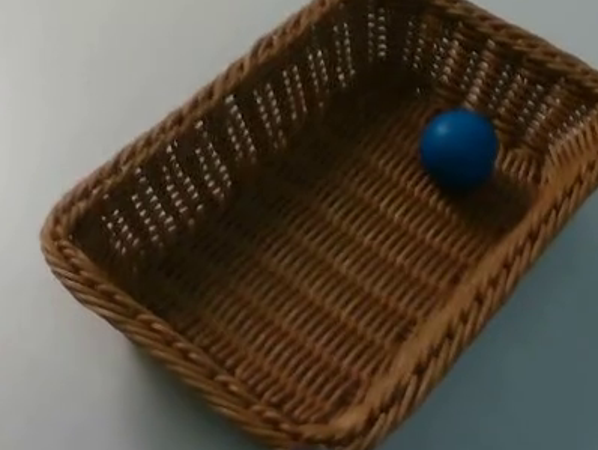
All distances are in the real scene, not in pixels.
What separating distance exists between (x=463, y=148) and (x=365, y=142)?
72mm

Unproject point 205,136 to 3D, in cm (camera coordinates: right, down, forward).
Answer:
(-5.2, -4.9, 50.5)

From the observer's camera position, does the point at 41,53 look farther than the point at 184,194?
Yes

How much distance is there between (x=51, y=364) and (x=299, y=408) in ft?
0.423

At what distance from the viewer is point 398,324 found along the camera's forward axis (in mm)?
492

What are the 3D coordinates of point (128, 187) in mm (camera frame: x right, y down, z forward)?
(-88, -19, 475)

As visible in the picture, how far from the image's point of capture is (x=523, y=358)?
1.597ft

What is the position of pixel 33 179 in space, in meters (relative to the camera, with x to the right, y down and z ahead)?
(-0.156, -0.026, 0.540)

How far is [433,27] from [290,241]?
166mm

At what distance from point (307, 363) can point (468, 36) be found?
0.741 feet

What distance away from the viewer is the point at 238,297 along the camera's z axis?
49.3 centimetres

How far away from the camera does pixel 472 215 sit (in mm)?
538

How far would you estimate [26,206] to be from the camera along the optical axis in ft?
1.730

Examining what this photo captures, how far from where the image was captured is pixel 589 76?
1.728ft

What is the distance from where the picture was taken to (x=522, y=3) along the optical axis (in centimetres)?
67.4

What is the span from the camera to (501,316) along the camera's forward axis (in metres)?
0.503

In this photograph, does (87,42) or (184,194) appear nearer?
(184,194)

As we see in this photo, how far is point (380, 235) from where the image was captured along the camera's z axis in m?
0.526

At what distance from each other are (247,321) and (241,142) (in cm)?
10.9

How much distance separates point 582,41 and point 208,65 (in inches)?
10.30
